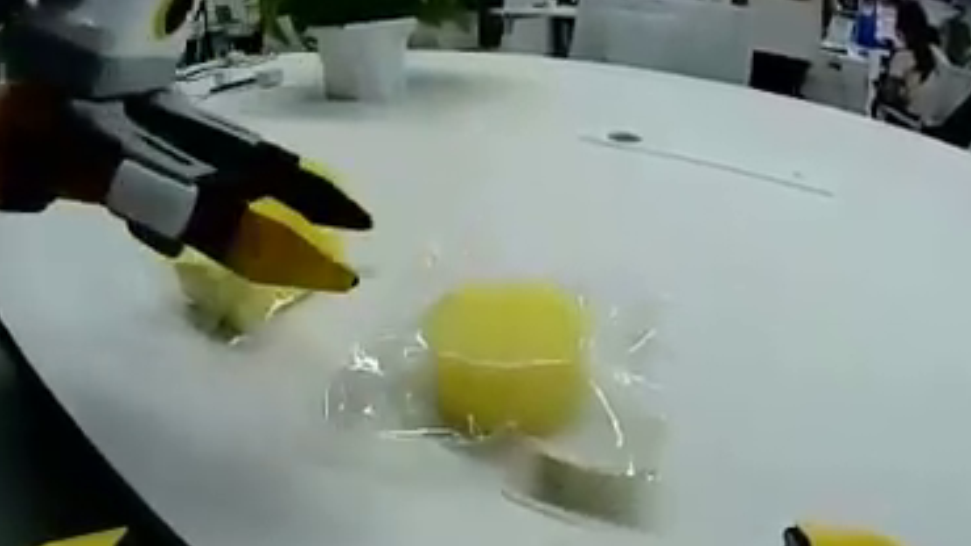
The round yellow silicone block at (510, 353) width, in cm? It's about 6.7 centimetres across.
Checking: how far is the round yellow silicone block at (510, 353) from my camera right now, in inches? It's about 9.1 inches away.
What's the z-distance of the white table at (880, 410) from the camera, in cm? About 22.9 centimetres.
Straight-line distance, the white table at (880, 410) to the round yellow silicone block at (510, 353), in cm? The distance is about 20.6 centimetres.
